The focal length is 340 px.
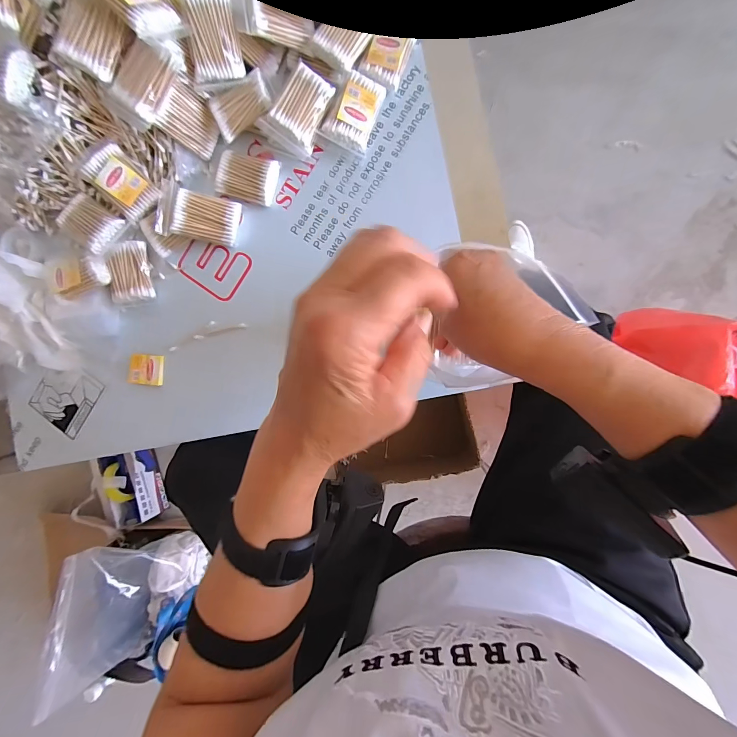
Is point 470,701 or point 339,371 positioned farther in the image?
point 470,701

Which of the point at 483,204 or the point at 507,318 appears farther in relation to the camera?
the point at 483,204

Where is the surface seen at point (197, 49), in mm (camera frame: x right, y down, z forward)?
(-192, -359, 380)

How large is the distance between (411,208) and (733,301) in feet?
2.914

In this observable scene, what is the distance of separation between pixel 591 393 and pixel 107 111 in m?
0.567

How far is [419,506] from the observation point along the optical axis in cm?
86.8

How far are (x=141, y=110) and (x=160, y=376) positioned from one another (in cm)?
30.7

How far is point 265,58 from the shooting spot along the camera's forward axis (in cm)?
41.2

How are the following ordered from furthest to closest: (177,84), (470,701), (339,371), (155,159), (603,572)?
(155,159) > (177,84) > (603,572) > (470,701) > (339,371)

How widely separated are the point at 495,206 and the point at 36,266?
0.591 meters

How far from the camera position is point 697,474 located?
15.9 centimetres

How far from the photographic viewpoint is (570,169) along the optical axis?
0.847 m

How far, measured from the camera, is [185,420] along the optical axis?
480 millimetres

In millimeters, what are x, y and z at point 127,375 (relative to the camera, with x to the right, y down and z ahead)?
(-327, 9, 459)

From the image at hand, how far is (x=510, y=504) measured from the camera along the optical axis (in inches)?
15.57

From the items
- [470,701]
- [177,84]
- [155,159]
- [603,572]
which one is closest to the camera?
[470,701]

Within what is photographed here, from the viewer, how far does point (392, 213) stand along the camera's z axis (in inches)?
17.12

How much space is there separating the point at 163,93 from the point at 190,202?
0.106 meters

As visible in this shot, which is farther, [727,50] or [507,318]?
[727,50]

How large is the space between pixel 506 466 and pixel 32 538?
1362 millimetres

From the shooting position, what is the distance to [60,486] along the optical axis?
100.8cm

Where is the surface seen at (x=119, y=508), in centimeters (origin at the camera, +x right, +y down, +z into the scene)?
(-64.1, 36.2, 87.1)

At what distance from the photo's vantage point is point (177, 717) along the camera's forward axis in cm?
19.8
